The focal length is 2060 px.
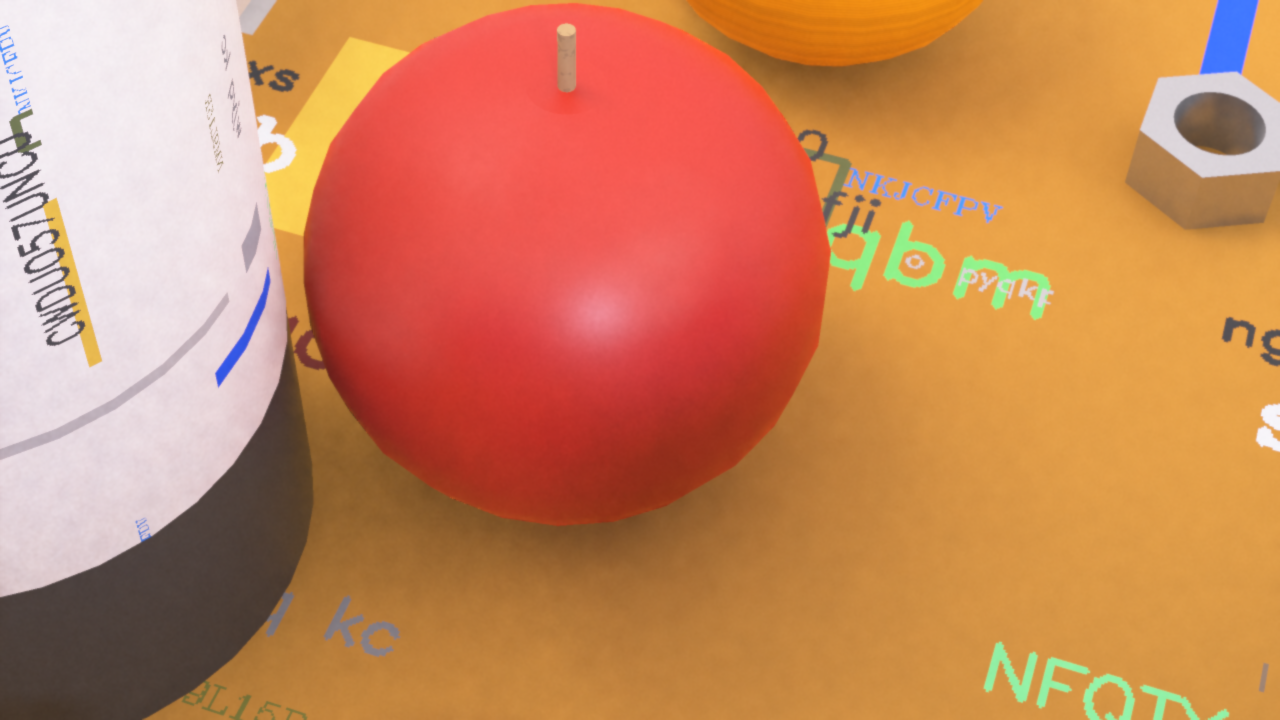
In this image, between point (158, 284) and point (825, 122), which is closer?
point (158, 284)

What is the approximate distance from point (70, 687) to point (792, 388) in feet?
0.364

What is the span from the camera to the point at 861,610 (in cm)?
31.7

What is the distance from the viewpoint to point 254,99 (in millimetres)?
386

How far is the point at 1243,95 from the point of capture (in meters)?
0.373

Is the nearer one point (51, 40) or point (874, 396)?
point (51, 40)

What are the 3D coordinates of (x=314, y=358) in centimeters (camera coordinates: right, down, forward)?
(-5.5, 0.0, 34.6)

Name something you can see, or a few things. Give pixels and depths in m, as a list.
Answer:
- nut (1197, 173): 0.360 m

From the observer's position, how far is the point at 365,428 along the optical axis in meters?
0.305

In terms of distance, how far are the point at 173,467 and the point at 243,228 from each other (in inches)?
1.30

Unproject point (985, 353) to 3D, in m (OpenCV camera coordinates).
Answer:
(0.059, -0.001, 0.350)

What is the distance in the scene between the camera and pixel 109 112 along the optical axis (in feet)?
0.733

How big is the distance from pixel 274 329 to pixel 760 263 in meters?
0.068

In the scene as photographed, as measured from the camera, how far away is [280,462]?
0.984 feet

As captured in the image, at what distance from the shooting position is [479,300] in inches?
10.82

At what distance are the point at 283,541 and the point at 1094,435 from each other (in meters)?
0.133

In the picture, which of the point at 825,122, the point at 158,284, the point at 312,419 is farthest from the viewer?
the point at 825,122

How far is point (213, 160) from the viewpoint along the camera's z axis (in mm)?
248
